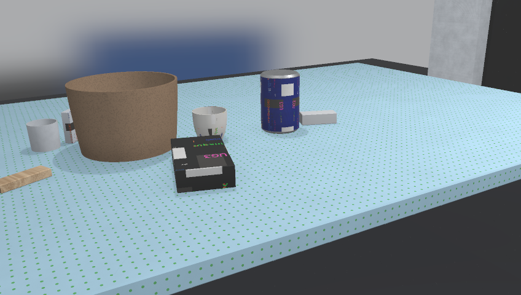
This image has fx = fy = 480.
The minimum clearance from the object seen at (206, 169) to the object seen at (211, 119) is 0.053 m.
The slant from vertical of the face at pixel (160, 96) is 3°.
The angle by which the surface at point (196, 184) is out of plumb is 0°.
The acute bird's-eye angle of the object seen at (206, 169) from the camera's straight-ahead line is 12°.
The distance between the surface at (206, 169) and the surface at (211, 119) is 0.202 m.
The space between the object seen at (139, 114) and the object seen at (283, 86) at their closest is 0.156 m.
